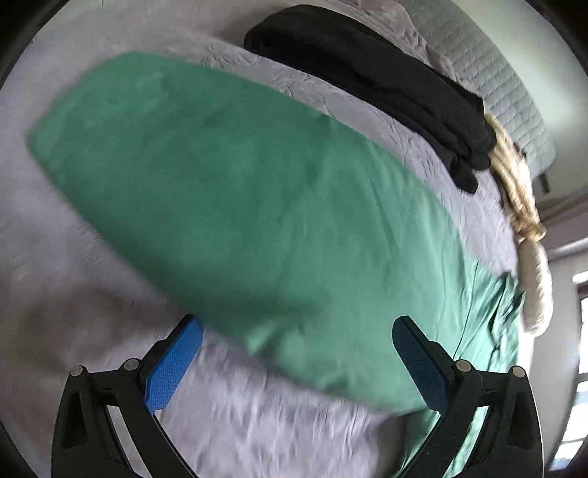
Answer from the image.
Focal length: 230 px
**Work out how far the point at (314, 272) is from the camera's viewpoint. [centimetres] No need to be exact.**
roughly 12 centimetres

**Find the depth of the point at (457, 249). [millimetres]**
roughly 204 millimetres

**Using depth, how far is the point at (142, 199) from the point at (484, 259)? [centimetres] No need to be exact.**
roughly 40 centimetres

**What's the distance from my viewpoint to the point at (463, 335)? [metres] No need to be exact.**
roughly 0.20 metres

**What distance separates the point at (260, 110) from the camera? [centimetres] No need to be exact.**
roughly 14 centimetres

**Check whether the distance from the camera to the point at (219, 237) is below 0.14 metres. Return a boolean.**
true

